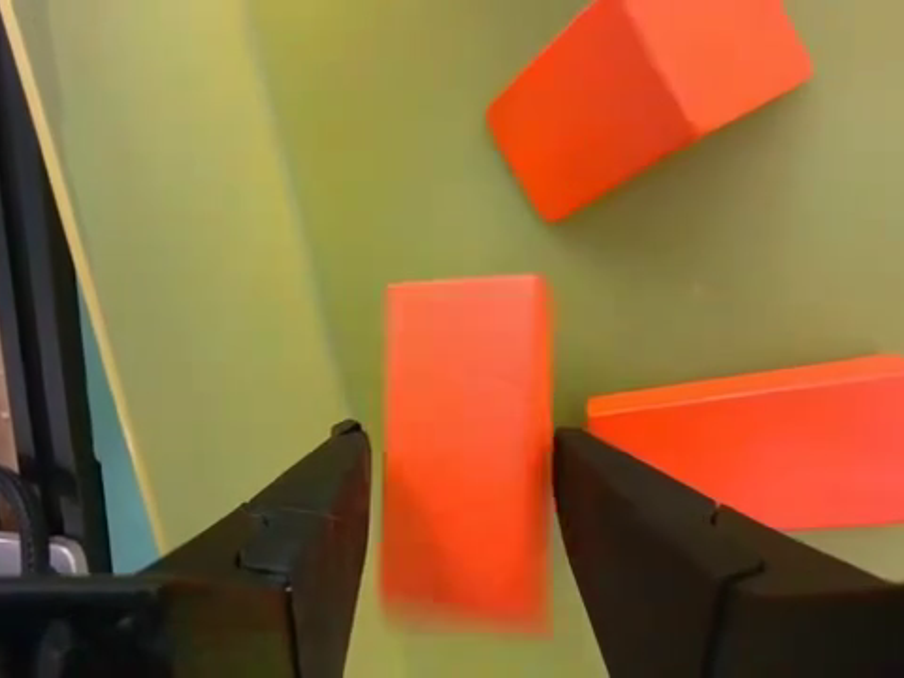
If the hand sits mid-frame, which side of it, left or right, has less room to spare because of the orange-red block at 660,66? Right
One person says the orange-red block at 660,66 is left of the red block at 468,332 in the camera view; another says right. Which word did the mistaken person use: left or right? Left
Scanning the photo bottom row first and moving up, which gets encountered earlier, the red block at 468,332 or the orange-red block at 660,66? The red block
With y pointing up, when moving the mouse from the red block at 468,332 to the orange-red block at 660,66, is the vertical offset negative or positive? Positive
